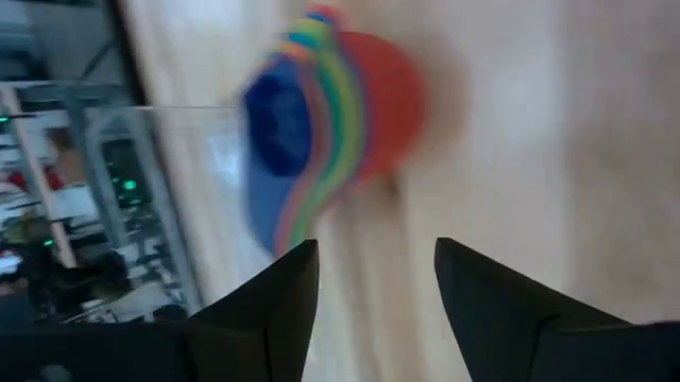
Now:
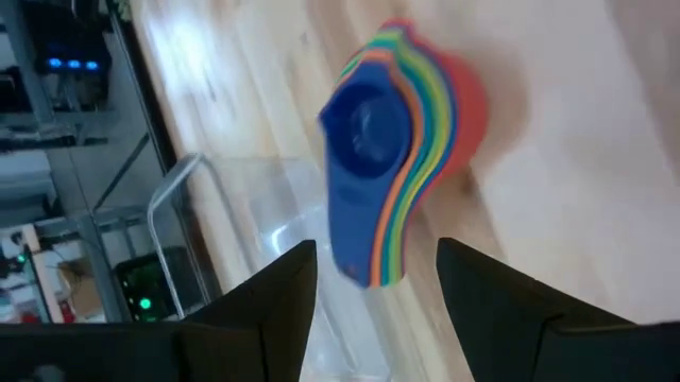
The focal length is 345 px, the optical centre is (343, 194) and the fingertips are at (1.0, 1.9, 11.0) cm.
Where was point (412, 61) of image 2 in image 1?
[327, 62]
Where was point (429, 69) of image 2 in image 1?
[346, 76]
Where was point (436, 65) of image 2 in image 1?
[353, 68]
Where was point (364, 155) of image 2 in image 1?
[278, 147]
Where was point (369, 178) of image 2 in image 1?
[275, 174]
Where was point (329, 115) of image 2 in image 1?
[249, 98]
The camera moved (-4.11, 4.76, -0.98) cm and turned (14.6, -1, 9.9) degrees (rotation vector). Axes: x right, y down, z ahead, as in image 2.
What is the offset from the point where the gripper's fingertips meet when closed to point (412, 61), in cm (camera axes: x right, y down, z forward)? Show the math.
Match in image 1: (327, 62)
Lens distortion: small
With the camera's turn undone = (327, 62) rotated by (-14.6, 1, -9.9) degrees = (320, 159)
Disparity in y = 159 − 61 = 98 px
Pixels from centre = 159 − 194 = -35 px
Depth = (focal length × move down − pixels from centre × move ahead) / disparity = (345 × 4.76 − (-35) × (-0.98)) / 98 = (1642.2 − 34.3) / 98 = 1607.9 / 98 = 16.4 cm
Right of the camera = (x − centre x) × depth / focal length = (412 − 343) × 16.4 / 345 = 3.3 cm
Down from the camera = (y − centre y) × depth / focal length = (61 − 194) × 16.4 / 345 = -6.3 cm
Offset = (right, down, depth) − fingertips = (3.3, -6.3, 16.4) − (1.0, 1.9, 11.0) = (2.3, -8.2, 5.4) cm
Is that point where the fingertips would close? no
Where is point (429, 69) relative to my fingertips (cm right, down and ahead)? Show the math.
Match in image 1: (346, 76)
Lens distortion: small
With the camera's turn undone = (346, 76) rotated by (-14.6, 1, -9.9) degrees = (340, 168)
Disparity in y = 168 − 69 = 99 px
Pixels from centre = 168 − 194 = -26 px
Depth = (focal length × move down − pixels from centre × move ahead) / disparity = (345 × 4.76 − (-26) × (-0.98)) / 99 = (1642.2 − 25.48) / 99 = 1616.72 / 99 = 16.3 cm
Right of the camera = (x − centre x) × depth / focal length = (429 − 343) × 16.3 / 345 = 4.1 cm
Down from the camera = (y − centre y) × depth / focal length = (69 − 194) × 16.3 / 345 = -5.9 cm
Offset = (right, down, depth) − fingertips = (4.1, -5.9, 16.3) − (1.0, 1.9, 11.0) = (3.1, -7.8, 5.3) cm
Is that point where the fingertips would close? no
